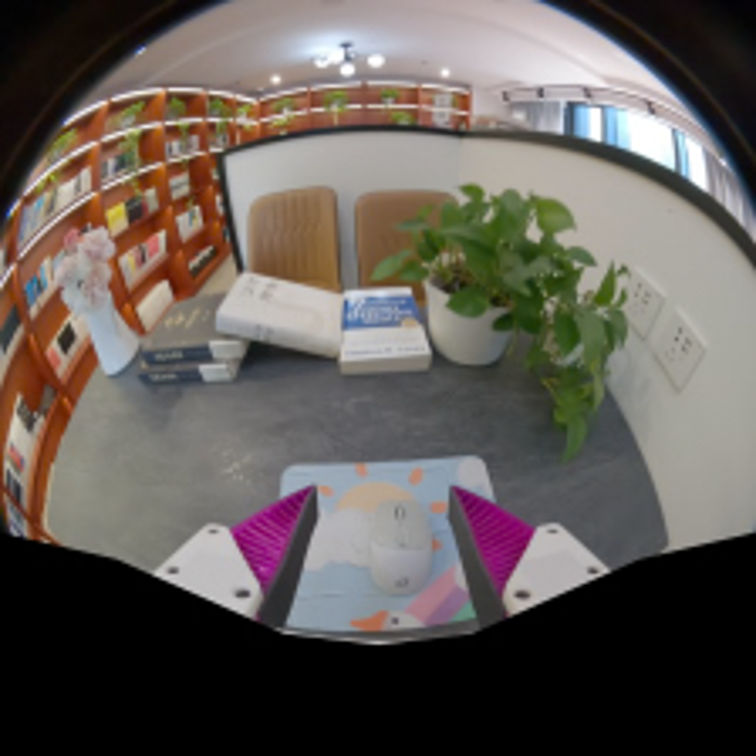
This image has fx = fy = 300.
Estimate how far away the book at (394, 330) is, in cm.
50.0
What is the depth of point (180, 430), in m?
0.382
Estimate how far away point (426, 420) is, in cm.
39.8
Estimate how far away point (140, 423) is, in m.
0.385
